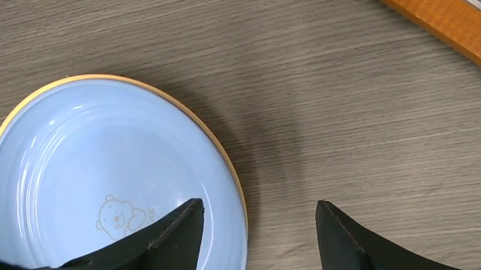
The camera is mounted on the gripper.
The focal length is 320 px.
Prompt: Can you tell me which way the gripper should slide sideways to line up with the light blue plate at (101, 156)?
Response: Left

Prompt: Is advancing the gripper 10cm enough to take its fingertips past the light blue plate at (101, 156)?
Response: Yes

